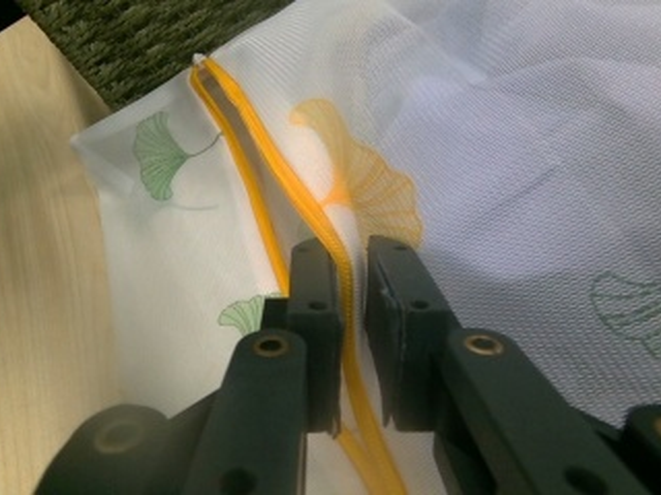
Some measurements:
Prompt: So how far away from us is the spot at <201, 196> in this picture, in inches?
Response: 8.8in.

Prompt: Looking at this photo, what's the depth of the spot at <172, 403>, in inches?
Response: 7.1in.

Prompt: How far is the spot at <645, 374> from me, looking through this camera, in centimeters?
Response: 11.2cm.

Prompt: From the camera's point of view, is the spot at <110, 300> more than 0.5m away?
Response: No.

